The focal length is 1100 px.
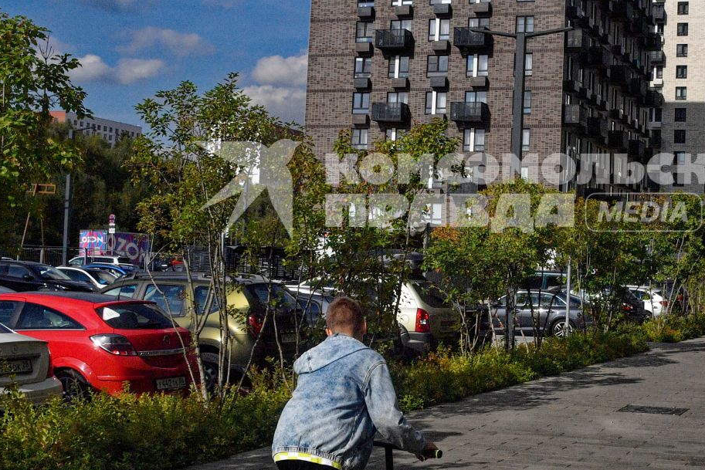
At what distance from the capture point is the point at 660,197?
31617 millimetres

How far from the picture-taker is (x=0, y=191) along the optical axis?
8141mm

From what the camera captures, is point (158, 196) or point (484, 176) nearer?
point (158, 196)

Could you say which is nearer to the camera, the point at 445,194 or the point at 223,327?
the point at 223,327

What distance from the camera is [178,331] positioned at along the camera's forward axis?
12263 millimetres

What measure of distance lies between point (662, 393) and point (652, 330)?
488 inches

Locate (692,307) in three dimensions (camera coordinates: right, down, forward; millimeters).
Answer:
(11597, 2501, 36591)

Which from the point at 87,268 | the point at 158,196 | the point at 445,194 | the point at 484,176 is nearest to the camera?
the point at 158,196

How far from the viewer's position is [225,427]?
1018 cm

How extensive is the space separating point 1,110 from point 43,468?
2.57 metres

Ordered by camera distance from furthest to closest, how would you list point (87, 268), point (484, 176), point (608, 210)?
point (484, 176) > point (87, 268) > point (608, 210)

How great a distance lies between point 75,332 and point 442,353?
20.0ft

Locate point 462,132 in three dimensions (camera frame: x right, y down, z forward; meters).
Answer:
(6.22, -5.79, 61.39)

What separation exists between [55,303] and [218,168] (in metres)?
2.42

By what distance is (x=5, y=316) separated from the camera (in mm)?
12508

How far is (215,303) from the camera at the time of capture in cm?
1334

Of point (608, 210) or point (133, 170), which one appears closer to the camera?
point (133, 170)

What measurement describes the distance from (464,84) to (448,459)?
52840 mm

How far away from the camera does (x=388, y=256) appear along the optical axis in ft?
45.1

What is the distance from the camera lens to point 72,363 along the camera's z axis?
1195cm

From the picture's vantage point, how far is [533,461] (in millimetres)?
9831

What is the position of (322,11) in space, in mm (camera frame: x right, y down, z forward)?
(-1752, -13300, 65526)

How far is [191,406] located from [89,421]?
1.51 m
